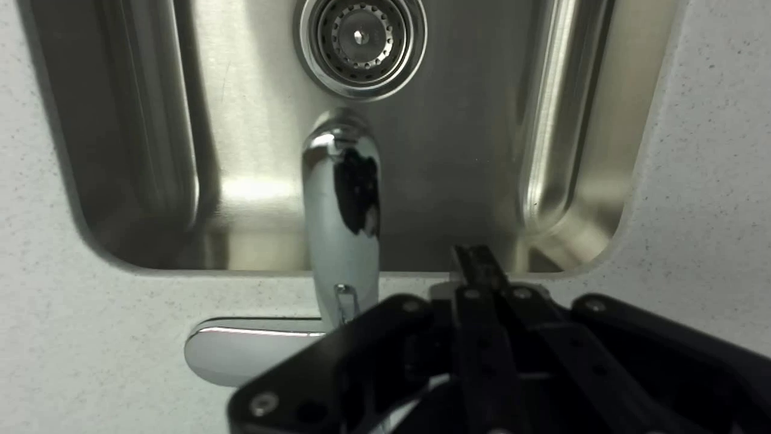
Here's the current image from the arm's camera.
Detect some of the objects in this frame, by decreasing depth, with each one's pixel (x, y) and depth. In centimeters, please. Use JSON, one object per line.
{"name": "stainless steel sink", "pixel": [516, 129], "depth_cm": 43.9}
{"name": "metal sink strainer", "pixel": [357, 49], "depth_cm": 41.8}
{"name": "chrome faucet", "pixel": [340, 158], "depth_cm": 13.5}

